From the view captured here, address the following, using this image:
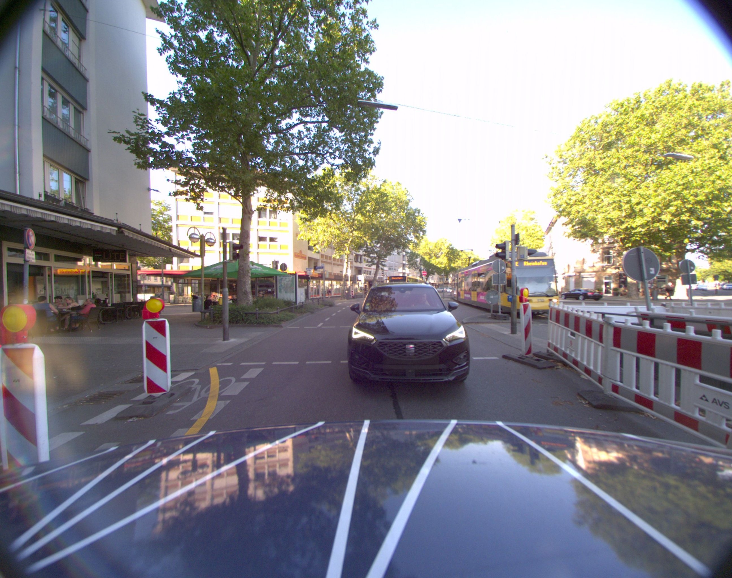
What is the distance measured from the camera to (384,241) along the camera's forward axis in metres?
43.9

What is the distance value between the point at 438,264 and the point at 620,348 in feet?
231

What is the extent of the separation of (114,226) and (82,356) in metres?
4.38

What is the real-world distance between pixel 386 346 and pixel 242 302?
1023 cm

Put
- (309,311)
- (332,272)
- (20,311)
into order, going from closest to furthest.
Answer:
(20,311) < (309,311) < (332,272)

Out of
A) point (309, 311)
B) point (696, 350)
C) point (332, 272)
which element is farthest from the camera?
point (332, 272)

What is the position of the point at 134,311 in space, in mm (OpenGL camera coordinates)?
(-12546, -1048, -13863)

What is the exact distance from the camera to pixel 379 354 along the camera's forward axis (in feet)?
10.7

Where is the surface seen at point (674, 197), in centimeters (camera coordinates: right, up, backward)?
(2489, 762, -2082)

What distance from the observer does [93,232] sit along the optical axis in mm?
7790

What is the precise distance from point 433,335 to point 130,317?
15419mm

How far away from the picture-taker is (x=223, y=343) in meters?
7.51

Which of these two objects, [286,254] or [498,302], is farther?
[286,254]

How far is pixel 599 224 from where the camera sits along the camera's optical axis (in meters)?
28.1

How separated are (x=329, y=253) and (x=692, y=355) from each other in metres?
43.9

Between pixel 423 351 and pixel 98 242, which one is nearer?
pixel 423 351

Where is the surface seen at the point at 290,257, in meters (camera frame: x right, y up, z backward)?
(-9.68, 4.29, -32.20)

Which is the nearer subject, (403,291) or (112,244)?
(403,291)

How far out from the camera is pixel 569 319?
4.33m

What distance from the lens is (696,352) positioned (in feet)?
7.55

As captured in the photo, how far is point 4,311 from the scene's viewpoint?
8014 mm

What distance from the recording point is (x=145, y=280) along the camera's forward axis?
24.5 m

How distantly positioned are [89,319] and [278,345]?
23.4 ft
